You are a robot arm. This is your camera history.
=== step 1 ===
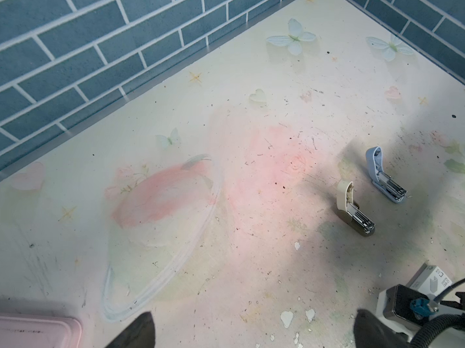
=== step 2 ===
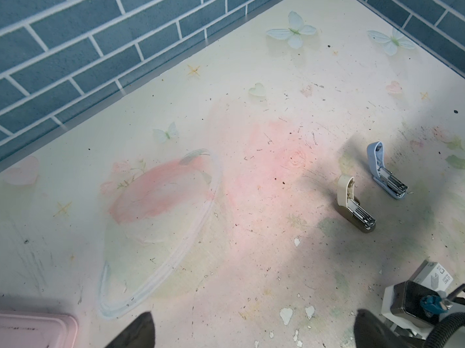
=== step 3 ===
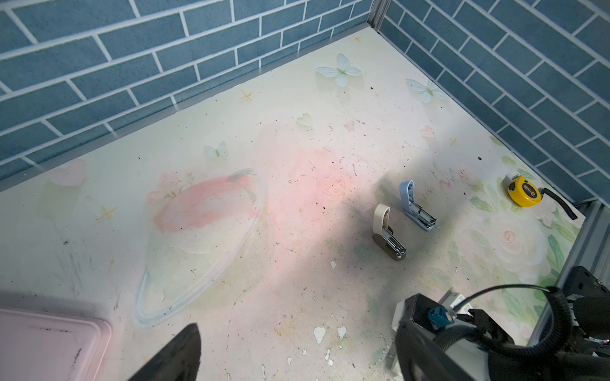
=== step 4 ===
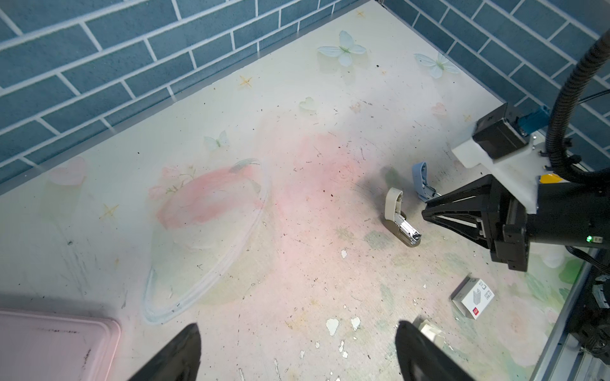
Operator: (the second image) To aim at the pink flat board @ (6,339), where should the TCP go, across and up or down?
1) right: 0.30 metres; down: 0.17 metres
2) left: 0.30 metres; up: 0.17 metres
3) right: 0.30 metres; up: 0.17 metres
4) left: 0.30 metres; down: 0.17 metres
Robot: 4)
